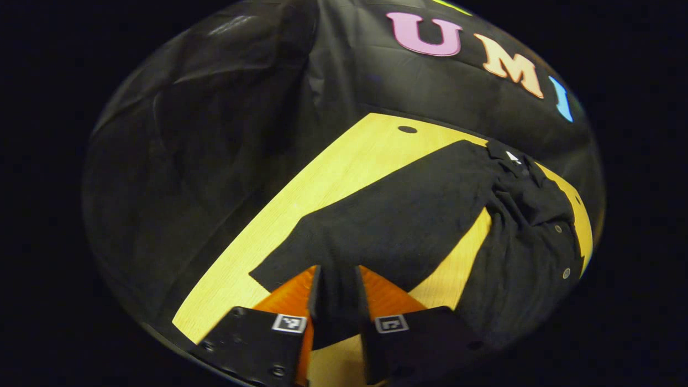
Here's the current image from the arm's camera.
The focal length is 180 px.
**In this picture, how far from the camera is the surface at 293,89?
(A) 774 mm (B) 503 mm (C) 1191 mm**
B

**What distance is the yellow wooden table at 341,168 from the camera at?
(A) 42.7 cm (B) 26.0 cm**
B

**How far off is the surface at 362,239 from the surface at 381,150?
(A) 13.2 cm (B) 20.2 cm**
B

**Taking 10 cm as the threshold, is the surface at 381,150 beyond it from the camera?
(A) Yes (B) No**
A

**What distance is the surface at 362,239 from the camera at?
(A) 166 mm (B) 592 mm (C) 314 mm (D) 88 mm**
A

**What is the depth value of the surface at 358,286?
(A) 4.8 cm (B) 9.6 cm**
B

